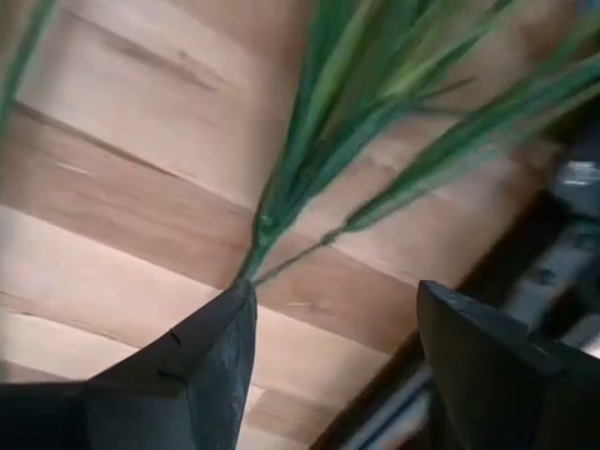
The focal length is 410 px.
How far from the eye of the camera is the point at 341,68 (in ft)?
0.45

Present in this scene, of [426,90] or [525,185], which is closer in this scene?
[426,90]

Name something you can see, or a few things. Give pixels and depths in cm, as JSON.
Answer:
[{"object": "stems", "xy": [310, 150], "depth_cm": 15.2}]

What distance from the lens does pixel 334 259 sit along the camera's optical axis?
0.622 feet

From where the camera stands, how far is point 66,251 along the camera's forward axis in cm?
17.6

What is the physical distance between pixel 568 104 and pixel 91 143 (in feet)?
0.57

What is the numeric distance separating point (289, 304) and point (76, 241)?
0.10 m

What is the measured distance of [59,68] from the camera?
0.451ft

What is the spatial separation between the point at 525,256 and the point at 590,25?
9.1cm

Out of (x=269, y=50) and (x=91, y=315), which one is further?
(x=91, y=315)

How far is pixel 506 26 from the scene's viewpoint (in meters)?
0.14

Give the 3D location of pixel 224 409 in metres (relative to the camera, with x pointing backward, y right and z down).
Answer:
(-0.077, -0.014, 0.035)

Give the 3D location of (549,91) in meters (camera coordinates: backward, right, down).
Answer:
(-0.133, 0.084, -0.045)

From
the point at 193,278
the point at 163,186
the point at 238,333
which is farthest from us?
the point at 193,278

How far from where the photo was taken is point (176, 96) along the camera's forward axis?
0.478 ft

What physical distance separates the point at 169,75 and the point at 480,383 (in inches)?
5.23

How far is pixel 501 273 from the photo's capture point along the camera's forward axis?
18.2cm

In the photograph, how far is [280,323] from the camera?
206mm
